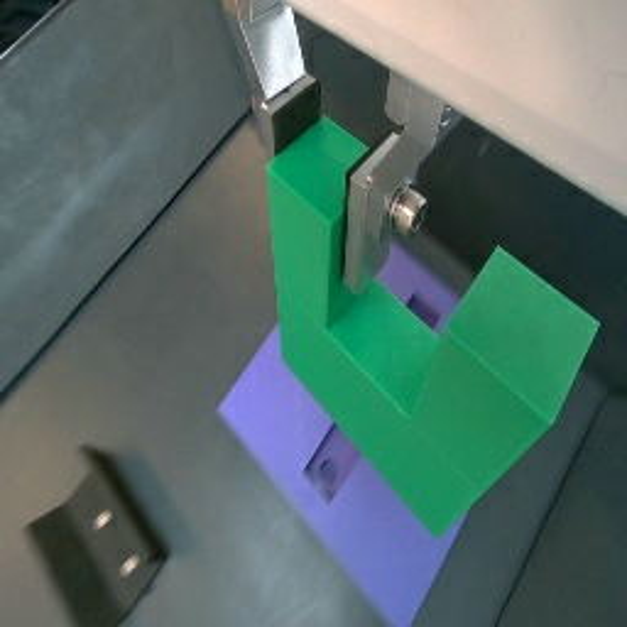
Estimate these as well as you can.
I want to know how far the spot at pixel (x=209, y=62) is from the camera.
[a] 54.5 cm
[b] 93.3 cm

[a] 54.5 cm

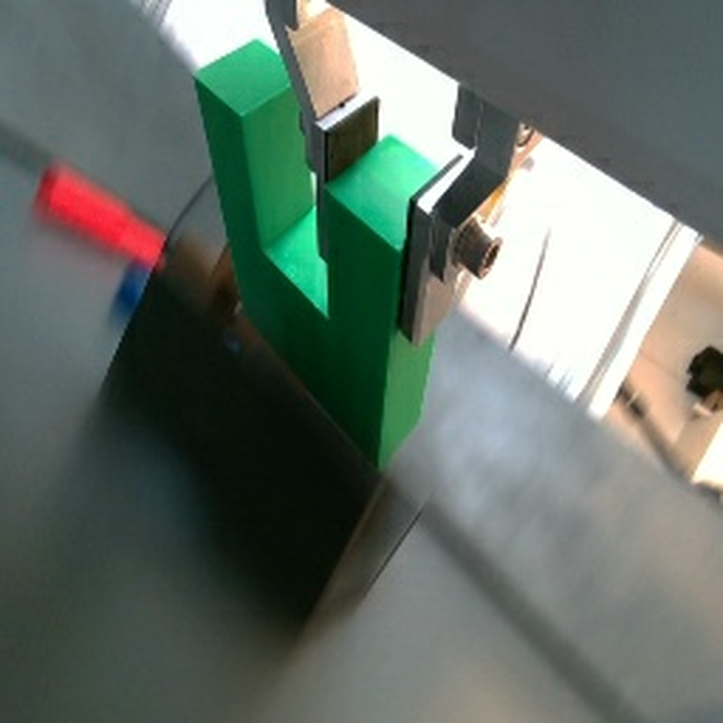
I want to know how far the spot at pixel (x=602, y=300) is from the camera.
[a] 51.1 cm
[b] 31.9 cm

[a] 51.1 cm

